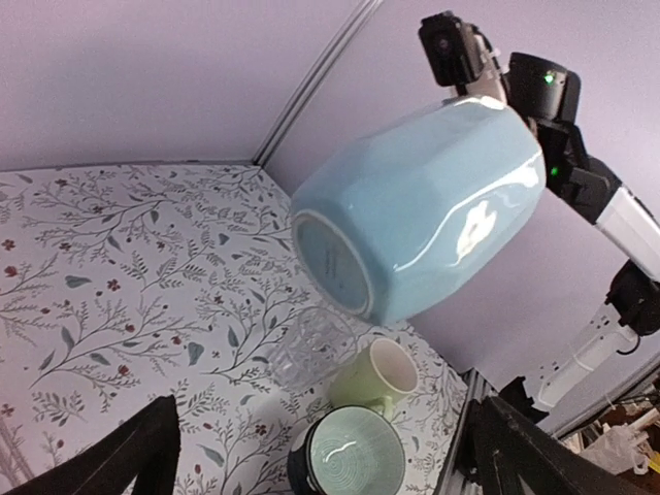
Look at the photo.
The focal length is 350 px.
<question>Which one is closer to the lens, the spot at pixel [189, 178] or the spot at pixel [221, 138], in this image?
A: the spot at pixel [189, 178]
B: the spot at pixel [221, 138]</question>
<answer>A</answer>
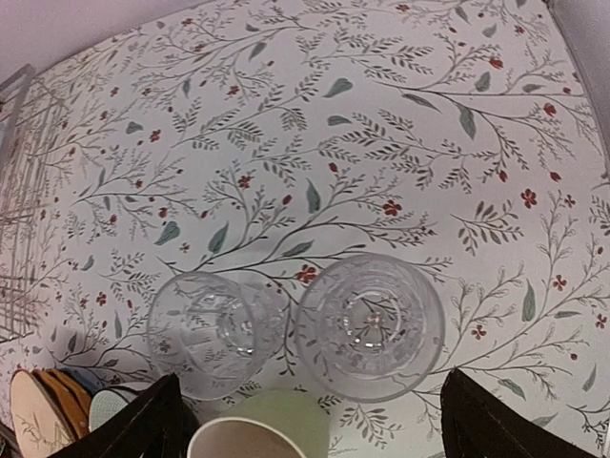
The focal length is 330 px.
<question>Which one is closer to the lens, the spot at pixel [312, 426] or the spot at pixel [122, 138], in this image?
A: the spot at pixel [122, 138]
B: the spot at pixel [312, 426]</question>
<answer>B</answer>
